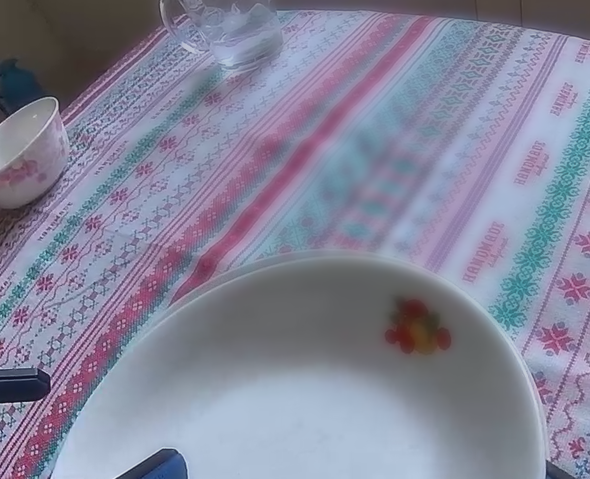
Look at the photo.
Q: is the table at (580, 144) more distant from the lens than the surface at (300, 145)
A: No.
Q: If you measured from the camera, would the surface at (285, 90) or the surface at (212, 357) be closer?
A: surface at (212, 357)
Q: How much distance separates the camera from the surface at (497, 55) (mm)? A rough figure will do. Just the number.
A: 362
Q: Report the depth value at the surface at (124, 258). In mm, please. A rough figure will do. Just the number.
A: 334
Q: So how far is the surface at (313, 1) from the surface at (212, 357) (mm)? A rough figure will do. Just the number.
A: 1070
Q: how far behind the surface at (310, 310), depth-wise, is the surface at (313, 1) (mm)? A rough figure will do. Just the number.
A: 916
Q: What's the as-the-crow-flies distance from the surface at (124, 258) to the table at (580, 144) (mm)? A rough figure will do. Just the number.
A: 286
